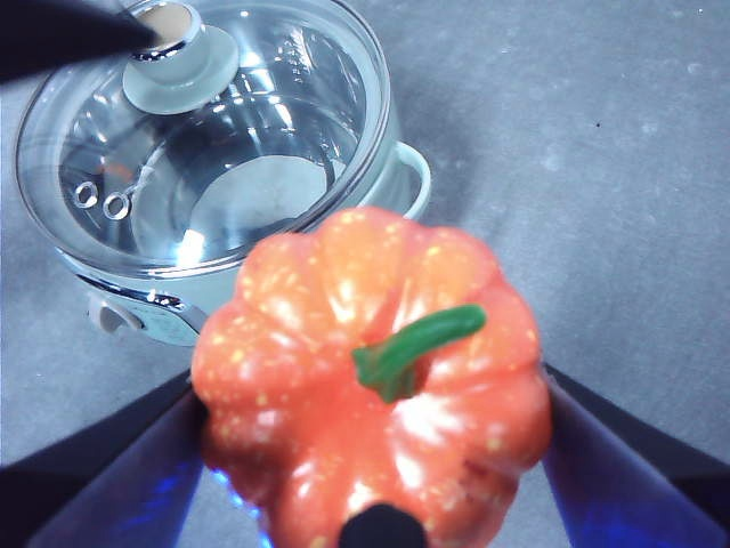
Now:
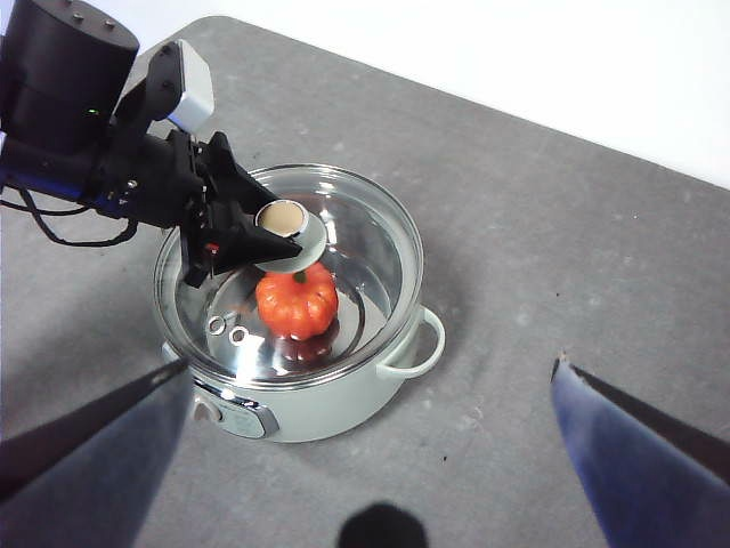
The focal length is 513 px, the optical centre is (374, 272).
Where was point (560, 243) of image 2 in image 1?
[599, 58]
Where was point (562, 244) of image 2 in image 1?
[602, 59]
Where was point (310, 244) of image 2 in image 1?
[215, 66]
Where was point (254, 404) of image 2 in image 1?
[174, 301]
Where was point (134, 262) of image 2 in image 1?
hidden
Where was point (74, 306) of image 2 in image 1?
out of view
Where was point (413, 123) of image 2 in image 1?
out of view
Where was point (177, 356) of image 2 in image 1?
[63, 248]
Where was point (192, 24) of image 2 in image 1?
out of view
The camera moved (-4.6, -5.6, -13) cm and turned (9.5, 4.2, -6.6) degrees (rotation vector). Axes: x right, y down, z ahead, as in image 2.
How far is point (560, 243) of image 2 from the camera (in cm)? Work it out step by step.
Same point in image 1: (599, 58)
Lens distortion: small
With the camera's turn undone = (599, 58) rotated by (-9.5, -4.2, 6.6) degrees = (562, 179)
Disparity in y = 179 - 243 = -64 px
Pixels from centre = 179 - 272 = -93 px
Depth = (focal length * move down - pixels from centre * move ahead) / disparity = (513 * (-5.6) - (-93) * (-13)) / (-64) = (-2872.8 - 1209) / (-64) = -4081.8 / (-64) = 63.8 cm
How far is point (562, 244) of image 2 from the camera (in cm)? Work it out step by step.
Same point in image 1: (602, 59)
Lens distortion: small
With the camera's turn undone = (602, 59) rotated by (-9.5, -4.2, 6.6) degrees = (565, 180)
Disparity in y = 180 - 244 = -64 px
Pixels from centre = 180 - 272 = -92 px
Depth = (focal length * move down - pixels from centre * move ahead) / disparity = (513 * (-5.6) - (-92) * (-13)) / (-64) = (-2872.8 - 1196) / (-64) = -4068.8 / (-64) = 63.6 cm
